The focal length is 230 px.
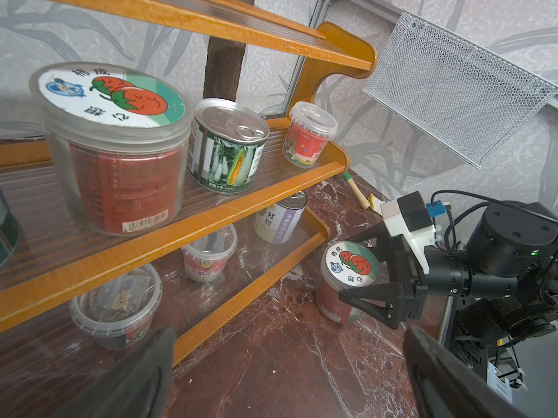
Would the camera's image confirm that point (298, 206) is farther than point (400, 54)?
No

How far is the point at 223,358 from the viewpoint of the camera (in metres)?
0.287

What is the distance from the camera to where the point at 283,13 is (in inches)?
26.35

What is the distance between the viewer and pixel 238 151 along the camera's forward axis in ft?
0.719

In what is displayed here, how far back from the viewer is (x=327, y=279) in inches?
13.00

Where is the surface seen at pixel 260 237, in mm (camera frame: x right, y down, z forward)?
(-32, 48, 430)

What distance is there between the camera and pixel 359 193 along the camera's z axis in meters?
0.629

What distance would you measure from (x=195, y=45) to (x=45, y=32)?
26.2 centimetres

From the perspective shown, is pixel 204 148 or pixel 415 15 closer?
pixel 204 148

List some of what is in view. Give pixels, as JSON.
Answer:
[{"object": "upright clear jar", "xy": [331, 306]}]

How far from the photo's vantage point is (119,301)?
0.220 meters

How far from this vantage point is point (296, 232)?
1.553ft

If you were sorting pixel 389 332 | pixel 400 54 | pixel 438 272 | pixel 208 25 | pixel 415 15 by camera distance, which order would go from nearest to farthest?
pixel 208 25 < pixel 438 272 < pixel 389 332 < pixel 415 15 < pixel 400 54

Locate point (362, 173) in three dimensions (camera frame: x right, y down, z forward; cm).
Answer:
(29.9, -11.6, 82.4)

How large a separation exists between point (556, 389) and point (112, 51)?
1041 mm

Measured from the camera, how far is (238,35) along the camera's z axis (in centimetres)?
15.8

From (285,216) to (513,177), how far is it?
0.625m

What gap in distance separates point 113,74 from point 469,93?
27.74 inches
